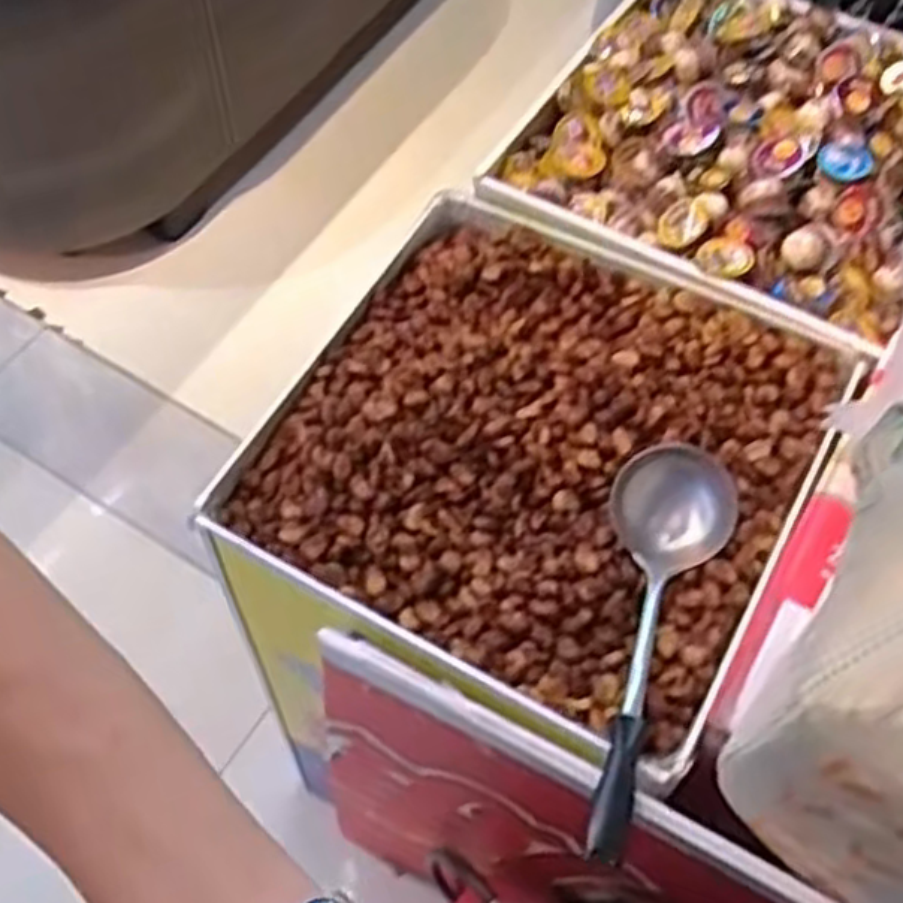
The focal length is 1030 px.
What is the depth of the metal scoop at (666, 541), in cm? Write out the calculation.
Endpoints: (645, 448), (615, 862)
Physical size ≈ 29.3 cm
Size in the image = √((645 − 615)² + (862 − 448)²) = 415 px
Depth = focal length × physical size ÷ size in the image = 1030 × 29.3 ÷ 415 = 72.7 cm
